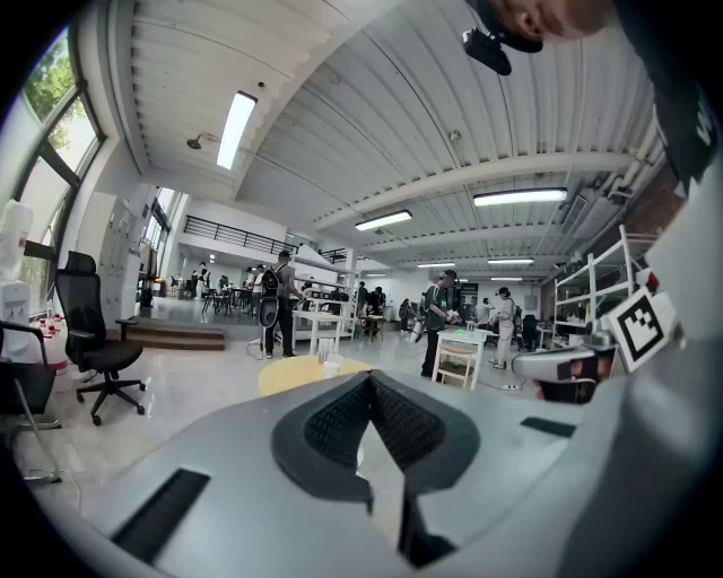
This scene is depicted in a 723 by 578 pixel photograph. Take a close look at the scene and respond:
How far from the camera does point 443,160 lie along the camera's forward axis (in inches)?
68.50

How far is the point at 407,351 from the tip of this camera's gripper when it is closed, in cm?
400.5

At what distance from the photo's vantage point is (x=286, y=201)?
309.0cm

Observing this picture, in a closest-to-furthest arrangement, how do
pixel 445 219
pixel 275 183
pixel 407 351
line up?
1. pixel 275 183
2. pixel 445 219
3. pixel 407 351

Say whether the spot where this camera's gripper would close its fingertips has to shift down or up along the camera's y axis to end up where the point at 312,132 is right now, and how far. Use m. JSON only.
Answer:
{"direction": "up", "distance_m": 1.845}

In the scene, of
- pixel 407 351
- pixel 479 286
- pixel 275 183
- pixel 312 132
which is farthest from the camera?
pixel 479 286

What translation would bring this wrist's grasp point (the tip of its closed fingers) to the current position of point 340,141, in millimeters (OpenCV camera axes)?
(-298, -1803, 1548)

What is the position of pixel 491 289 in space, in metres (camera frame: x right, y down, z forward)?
(3.924, 0.056, 4.561)

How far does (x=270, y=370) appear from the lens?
671mm

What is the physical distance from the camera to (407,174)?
2121 mm

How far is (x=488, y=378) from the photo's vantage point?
7.381 feet

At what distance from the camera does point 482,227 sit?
3125 mm

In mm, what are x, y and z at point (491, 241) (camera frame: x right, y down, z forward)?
(3144, -1161, 3575)

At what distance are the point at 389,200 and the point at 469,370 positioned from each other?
2.629 metres

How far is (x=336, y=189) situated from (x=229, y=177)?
1.960m

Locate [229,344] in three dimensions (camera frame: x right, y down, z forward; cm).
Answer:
(-247.1, 105.0, 255.9)

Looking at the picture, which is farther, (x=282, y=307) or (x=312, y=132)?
(x=282, y=307)

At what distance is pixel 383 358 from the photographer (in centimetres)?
317.3

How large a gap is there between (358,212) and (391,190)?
77.7 centimetres

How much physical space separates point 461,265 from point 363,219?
3491 millimetres

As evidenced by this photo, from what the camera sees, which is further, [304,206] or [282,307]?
[304,206]

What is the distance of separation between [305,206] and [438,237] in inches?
122.70

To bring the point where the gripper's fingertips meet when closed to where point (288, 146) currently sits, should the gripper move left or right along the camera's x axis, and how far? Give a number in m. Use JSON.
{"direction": "left", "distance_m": 0.987}

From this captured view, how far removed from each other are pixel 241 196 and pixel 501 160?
14.216 ft

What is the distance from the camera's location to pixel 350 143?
1683 millimetres

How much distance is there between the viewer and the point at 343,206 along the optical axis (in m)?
3.168
